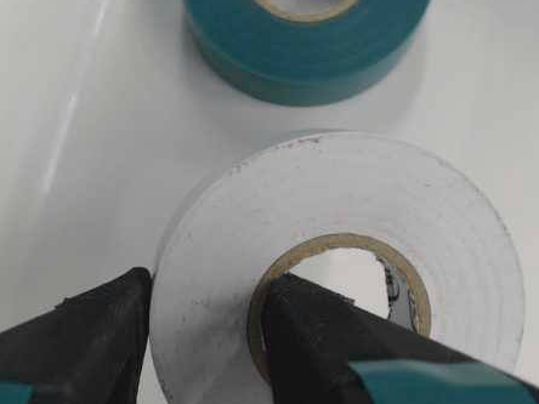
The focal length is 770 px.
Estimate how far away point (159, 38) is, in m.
0.24
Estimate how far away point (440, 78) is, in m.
0.23
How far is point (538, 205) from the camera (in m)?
0.22
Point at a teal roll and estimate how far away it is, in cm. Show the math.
Pixel: (283, 60)
Opposite edges: (197, 40), (408, 40)
Span in the image = 408 − 197 = 211 px
Actual span ≈ 5.8 cm
Distance from the camera = focal length × actual span / span in the image = 770 × 5.8 / 211 = 21.2 cm
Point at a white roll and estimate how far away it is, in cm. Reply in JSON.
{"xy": [321, 183], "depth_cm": 13.5}
